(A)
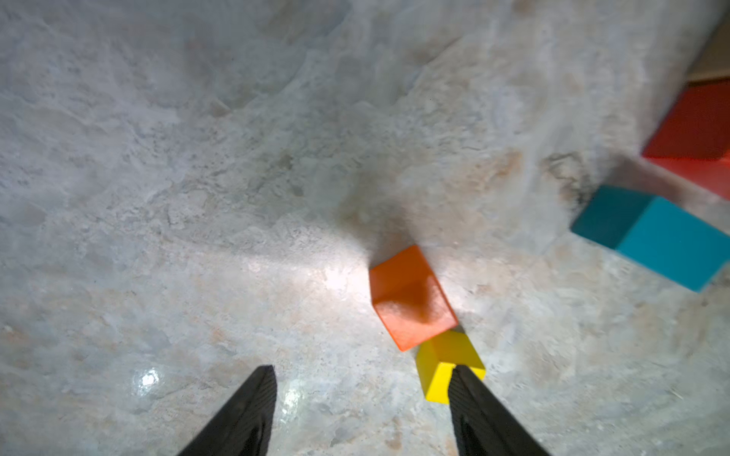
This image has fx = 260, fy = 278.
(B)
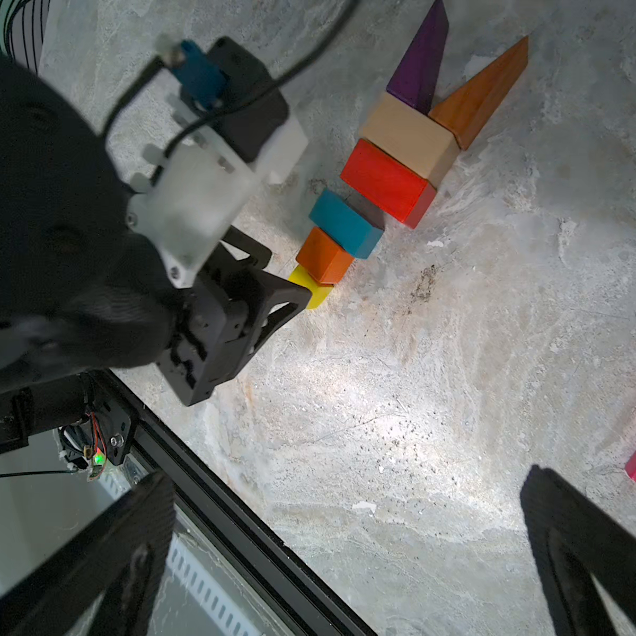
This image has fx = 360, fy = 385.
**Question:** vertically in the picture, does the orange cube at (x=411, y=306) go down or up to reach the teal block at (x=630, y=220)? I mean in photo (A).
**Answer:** Up

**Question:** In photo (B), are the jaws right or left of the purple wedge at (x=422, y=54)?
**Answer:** Left

